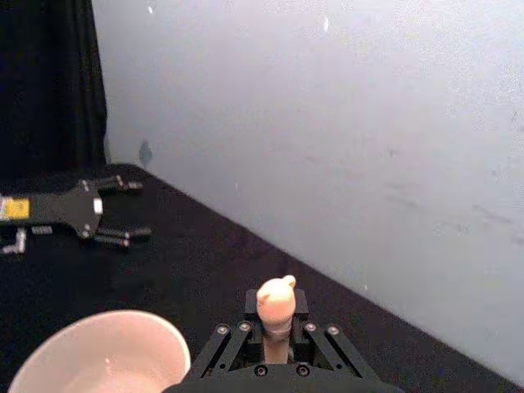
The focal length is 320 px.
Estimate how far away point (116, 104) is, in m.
0.87
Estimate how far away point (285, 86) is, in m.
0.49
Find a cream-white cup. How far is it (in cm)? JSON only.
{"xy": [128, 351], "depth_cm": 31.5}
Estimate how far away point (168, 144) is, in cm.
74.6
